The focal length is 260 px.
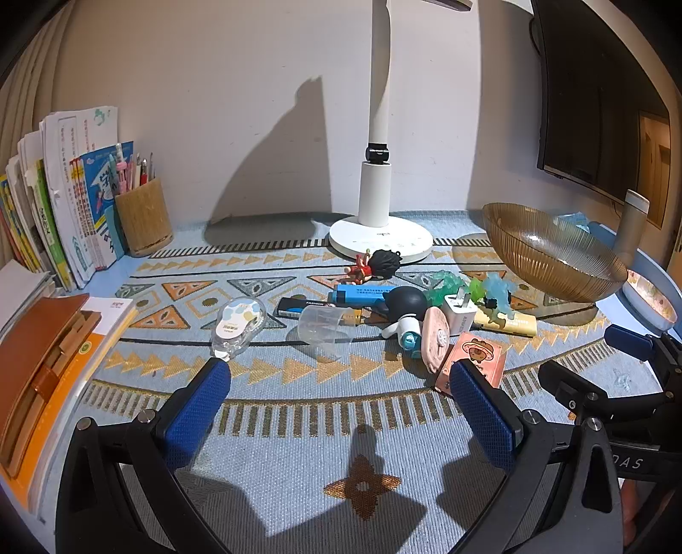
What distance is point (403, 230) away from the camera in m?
0.394

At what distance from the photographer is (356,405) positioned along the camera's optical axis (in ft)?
0.556

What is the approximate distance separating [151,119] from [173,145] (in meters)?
0.082

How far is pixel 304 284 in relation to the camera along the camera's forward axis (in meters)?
0.298

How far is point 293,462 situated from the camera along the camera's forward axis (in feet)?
0.433

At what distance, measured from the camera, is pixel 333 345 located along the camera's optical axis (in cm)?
21.9

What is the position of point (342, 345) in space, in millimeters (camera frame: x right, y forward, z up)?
(3, 219, -52)

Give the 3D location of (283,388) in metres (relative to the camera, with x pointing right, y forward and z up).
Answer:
(-0.041, 0.180, -0.077)

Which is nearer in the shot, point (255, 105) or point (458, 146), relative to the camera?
point (255, 105)

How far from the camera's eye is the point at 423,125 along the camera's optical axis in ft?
1.259

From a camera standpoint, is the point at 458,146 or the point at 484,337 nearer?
the point at 484,337

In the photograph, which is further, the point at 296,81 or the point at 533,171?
the point at 533,171

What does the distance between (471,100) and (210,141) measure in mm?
483

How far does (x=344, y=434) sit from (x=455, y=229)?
42.3cm

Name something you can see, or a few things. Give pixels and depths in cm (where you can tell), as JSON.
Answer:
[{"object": "pink cartoon box", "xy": [473, 359]}, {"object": "clear cup", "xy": [326, 330]}, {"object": "wooden pen cup", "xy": [143, 221], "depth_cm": 34.3}, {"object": "blue box", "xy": [360, 295], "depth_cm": 26.1}, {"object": "amber glass bowl", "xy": [550, 255]}, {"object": "correction tape", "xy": [236, 326], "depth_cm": 21.2}]

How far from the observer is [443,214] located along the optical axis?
18.73 inches

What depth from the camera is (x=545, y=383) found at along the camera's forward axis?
0.374 feet

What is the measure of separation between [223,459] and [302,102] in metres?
0.471
